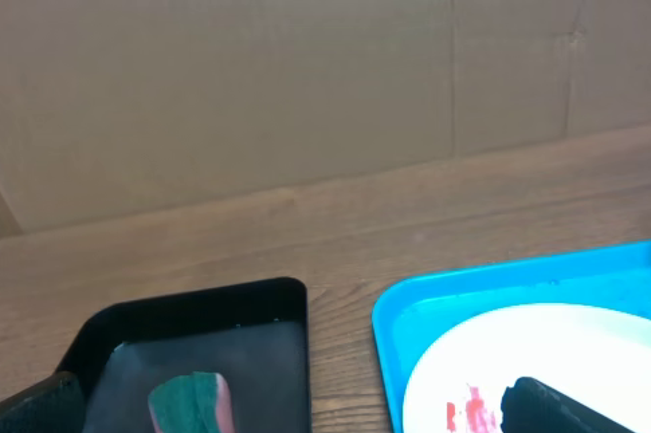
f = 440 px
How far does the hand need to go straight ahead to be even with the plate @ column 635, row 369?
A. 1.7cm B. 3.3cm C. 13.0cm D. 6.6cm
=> C.
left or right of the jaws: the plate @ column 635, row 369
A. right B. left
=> A.
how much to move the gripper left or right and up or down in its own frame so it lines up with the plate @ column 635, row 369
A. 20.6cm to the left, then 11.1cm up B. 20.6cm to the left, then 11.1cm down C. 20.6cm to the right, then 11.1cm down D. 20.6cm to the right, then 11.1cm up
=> C.
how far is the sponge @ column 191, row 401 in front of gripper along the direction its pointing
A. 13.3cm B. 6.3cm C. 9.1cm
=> A.
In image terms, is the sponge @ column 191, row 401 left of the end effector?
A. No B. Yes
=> B.
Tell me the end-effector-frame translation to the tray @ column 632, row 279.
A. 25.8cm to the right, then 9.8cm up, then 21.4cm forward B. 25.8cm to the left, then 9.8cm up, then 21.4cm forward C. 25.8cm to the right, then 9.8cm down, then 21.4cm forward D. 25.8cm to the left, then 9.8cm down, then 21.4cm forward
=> C.
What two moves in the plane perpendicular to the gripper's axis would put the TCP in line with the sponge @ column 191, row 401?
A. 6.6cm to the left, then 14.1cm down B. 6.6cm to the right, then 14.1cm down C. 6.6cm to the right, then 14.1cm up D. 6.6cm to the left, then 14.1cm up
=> A.
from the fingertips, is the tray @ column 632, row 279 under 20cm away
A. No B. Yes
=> A.
